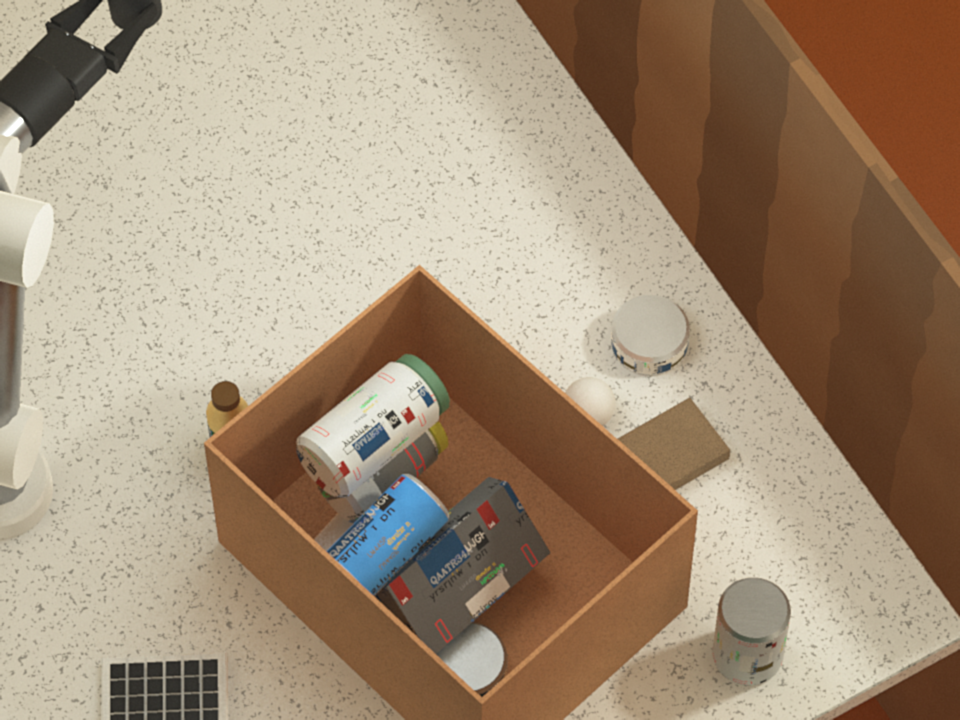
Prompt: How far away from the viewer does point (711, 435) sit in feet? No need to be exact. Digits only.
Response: 12

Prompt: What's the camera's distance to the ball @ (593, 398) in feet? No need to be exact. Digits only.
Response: 12

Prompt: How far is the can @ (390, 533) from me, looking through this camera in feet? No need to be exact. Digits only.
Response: 12

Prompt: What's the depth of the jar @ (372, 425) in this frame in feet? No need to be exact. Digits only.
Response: 12

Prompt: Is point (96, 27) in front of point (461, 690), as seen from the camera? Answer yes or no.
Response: No

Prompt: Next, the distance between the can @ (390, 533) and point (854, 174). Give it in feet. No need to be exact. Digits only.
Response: 2

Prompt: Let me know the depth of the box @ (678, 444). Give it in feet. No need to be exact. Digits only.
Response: 12

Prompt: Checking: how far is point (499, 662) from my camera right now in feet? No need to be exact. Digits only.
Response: 12

